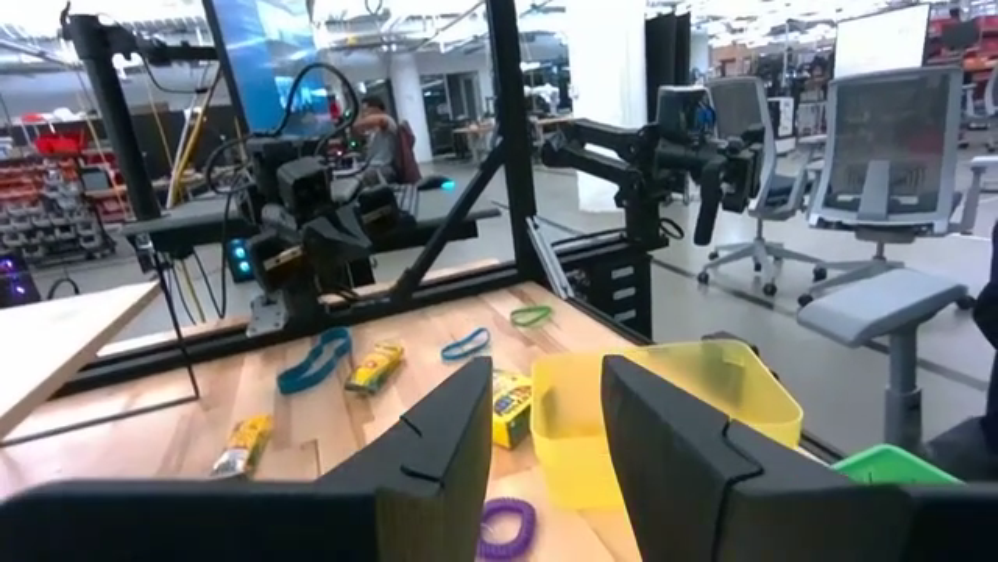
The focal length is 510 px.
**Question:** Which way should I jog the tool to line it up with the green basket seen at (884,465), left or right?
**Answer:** From what I can see, right.

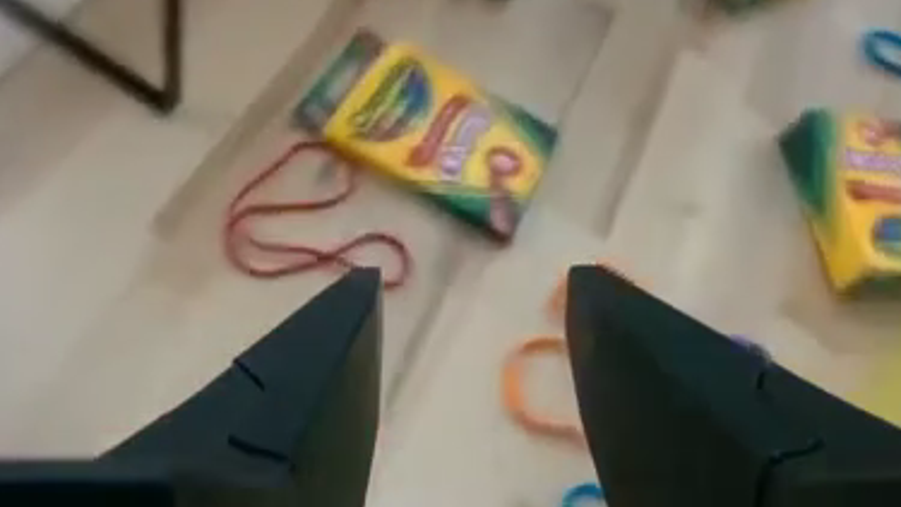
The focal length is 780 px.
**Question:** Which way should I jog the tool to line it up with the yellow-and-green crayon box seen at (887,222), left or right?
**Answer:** From what I can see, right.

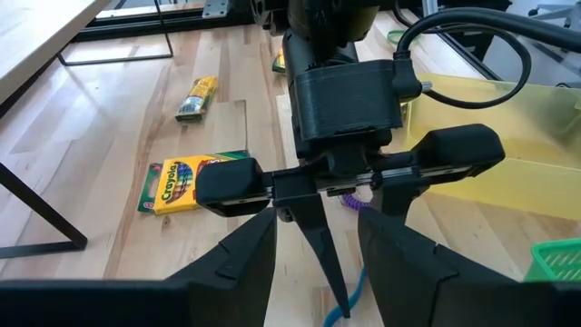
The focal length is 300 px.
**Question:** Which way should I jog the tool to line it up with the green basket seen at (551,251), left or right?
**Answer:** From what I can see, right.

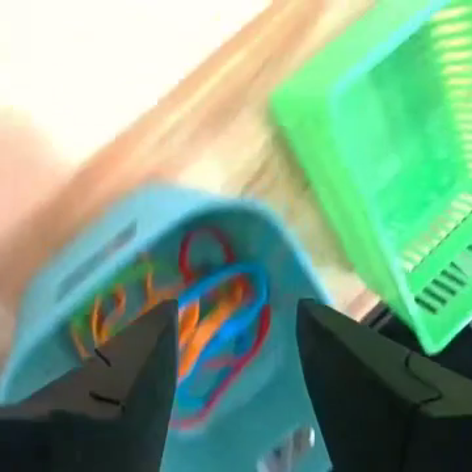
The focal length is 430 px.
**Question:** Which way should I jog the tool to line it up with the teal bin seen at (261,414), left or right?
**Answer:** From what I can see, right.

